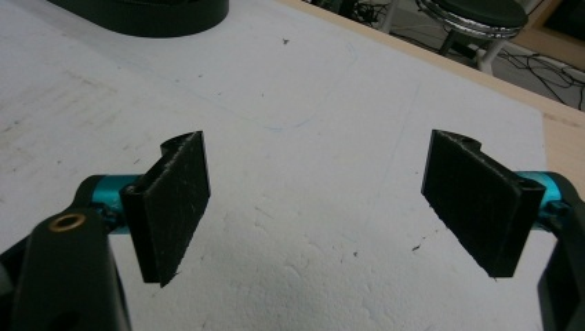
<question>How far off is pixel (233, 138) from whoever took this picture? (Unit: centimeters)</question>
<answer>22 cm, roughly.</answer>
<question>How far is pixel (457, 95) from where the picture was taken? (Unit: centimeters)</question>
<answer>Approximately 30 cm.</answer>
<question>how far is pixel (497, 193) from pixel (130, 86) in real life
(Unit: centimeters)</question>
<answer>Looks like 25 cm.</answer>
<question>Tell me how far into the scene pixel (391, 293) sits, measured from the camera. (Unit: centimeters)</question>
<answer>I'd estimate 16 cm.</answer>
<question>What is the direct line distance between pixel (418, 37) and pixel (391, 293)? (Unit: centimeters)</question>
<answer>Approximately 208 cm.</answer>
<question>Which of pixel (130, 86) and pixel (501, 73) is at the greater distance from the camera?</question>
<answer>My answer is pixel (501, 73).</answer>
